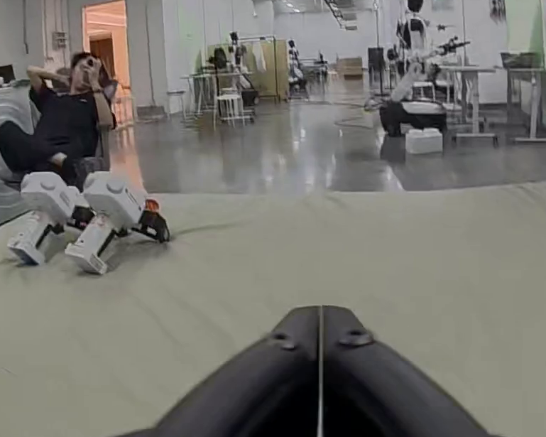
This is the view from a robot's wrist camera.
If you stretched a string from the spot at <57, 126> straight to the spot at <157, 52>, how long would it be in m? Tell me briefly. Best guess: 5.12m.
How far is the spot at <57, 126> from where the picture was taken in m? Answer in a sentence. The depth is 1.96m.
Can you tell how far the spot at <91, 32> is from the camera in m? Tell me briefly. 6.53m or so.
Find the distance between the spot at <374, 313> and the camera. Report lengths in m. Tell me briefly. Depth: 0.57m.
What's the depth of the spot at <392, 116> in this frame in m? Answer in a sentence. That's 3.93m.
